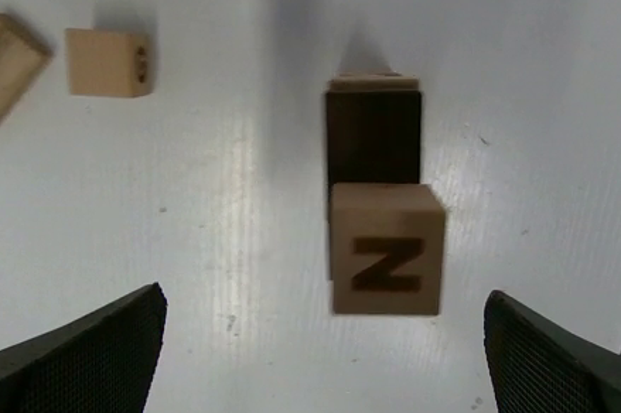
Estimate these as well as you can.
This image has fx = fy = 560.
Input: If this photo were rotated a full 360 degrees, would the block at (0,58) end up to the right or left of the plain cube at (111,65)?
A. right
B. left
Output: B. left
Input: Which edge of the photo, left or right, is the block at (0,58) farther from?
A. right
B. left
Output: A. right
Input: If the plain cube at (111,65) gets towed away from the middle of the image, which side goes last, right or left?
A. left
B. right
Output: B. right
